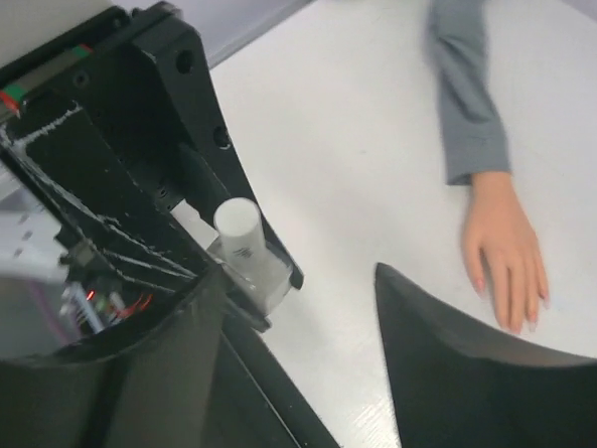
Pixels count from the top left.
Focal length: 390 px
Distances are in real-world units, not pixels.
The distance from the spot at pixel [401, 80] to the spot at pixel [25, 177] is 585mm.
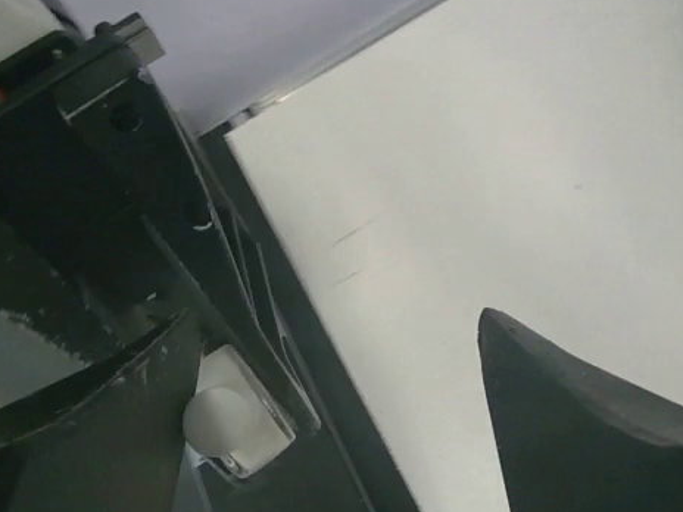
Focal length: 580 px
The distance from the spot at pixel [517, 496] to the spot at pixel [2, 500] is 93mm.
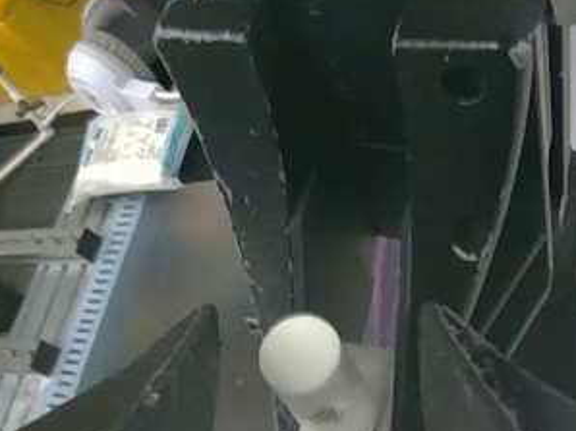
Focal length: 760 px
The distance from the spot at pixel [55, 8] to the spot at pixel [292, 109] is 2414mm.
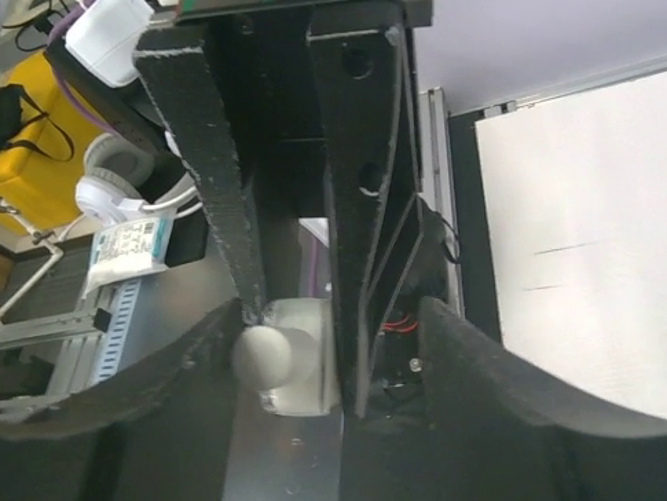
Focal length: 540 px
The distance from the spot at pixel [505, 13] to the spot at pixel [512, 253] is 300mm.
